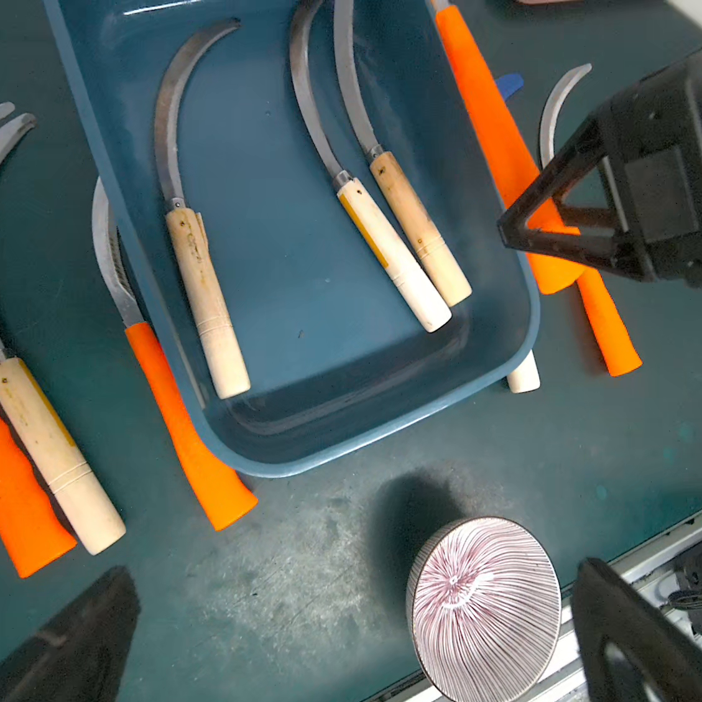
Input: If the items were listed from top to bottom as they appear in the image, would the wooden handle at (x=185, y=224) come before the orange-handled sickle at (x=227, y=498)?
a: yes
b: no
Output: a
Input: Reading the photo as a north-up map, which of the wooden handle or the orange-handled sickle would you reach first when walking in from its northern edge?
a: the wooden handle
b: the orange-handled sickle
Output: a
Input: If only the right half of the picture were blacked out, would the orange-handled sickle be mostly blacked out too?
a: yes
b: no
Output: b
